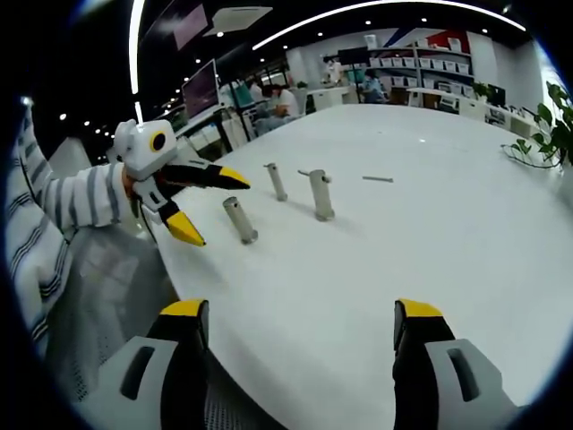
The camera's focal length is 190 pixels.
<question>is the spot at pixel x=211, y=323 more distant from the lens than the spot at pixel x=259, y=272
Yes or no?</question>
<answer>No.</answer>
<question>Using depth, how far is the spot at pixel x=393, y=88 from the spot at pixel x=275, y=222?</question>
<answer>210.1in.</answer>
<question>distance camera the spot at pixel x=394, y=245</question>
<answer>7.3in.</answer>
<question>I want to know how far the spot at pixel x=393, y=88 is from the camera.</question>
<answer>139.1in.</answer>
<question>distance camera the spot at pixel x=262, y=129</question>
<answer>79.9in.</answer>
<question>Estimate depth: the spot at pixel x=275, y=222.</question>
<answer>10.5in.</answer>
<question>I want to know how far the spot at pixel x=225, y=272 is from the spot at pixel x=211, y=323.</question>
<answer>2.7in.</answer>
